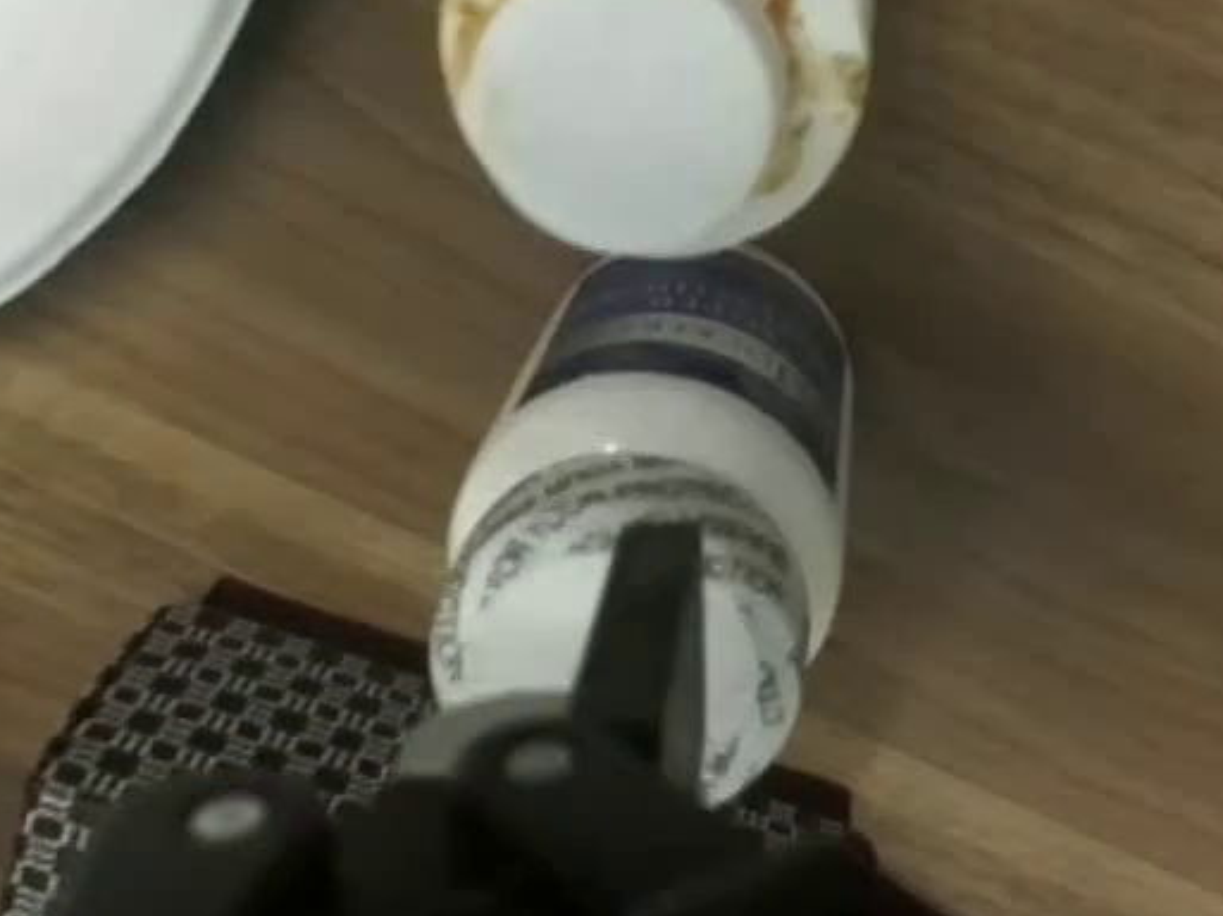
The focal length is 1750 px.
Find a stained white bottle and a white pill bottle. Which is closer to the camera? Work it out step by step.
Stained white bottle: at (654, 17), depth ≈ 14.7 cm
White pill bottle: at (675, 416), depth ≈ 19.6 cm
Compare the depths: 14.7 < 19.6
Closer: stained white bottle
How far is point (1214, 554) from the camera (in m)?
0.271
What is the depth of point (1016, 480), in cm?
26.7
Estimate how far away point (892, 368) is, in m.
0.262
